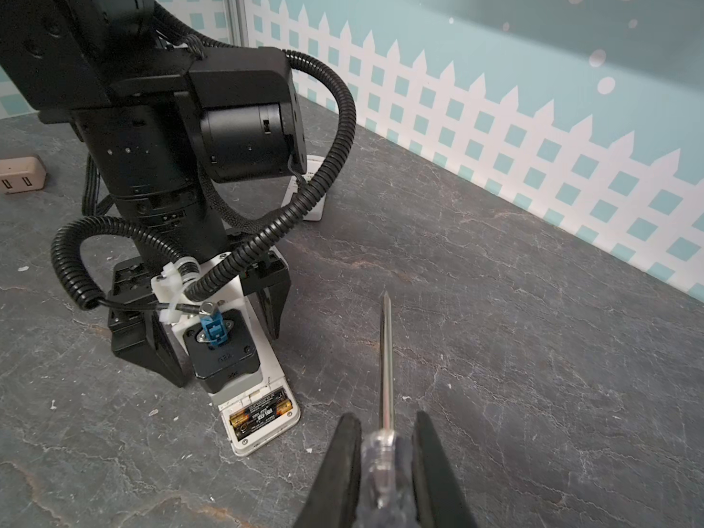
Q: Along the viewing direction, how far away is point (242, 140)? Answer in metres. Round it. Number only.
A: 0.20
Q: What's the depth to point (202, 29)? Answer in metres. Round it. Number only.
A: 0.78
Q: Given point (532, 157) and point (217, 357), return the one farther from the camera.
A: point (532, 157)
